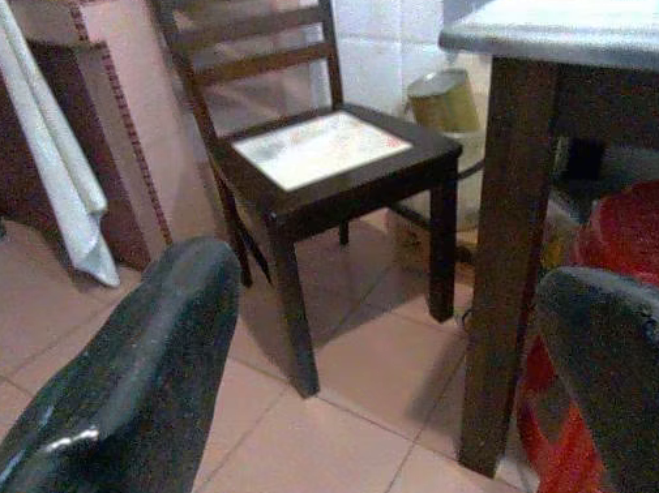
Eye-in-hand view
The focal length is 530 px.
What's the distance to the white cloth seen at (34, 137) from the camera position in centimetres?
110.0 centimeters

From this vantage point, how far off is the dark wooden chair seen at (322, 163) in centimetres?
90.6 centimeters

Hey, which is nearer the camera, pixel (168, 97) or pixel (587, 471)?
pixel (587, 471)

